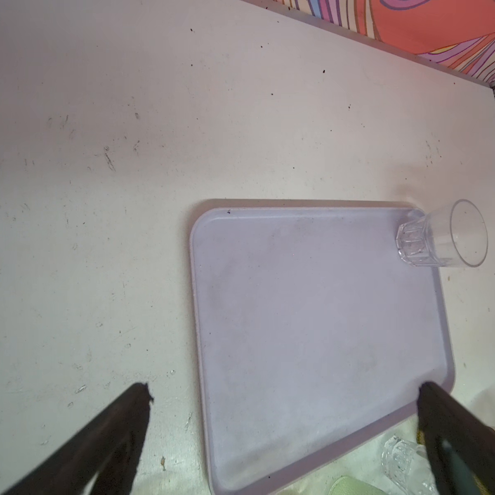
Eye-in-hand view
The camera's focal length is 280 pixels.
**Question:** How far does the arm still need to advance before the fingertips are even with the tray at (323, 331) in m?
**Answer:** approx. 0.193 m

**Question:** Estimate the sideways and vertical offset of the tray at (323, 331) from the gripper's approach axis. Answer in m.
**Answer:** right 0.051 m, then down 0.152 m

